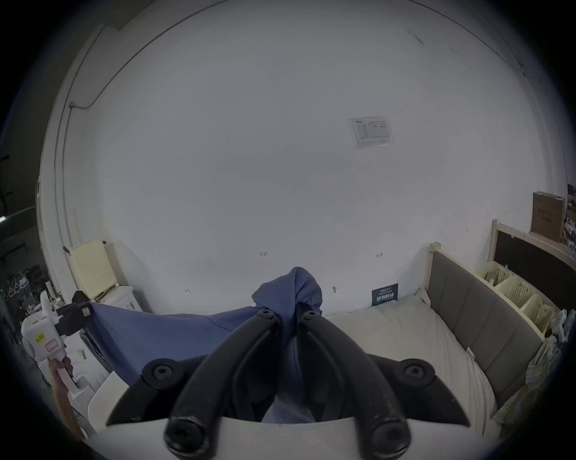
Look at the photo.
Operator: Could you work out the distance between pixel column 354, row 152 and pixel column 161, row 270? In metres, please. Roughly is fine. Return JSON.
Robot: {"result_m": 1.45}
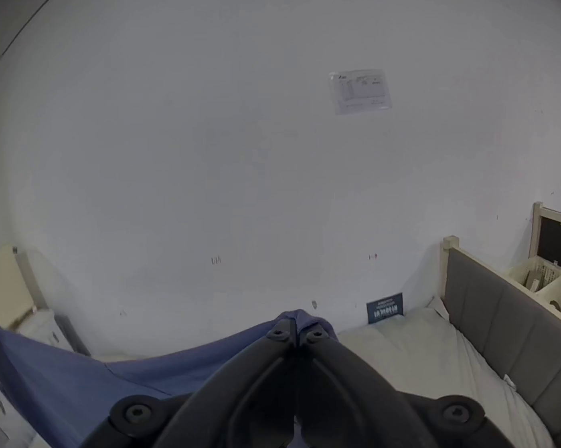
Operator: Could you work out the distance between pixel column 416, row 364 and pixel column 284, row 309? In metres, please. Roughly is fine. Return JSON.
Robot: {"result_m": 0.56}
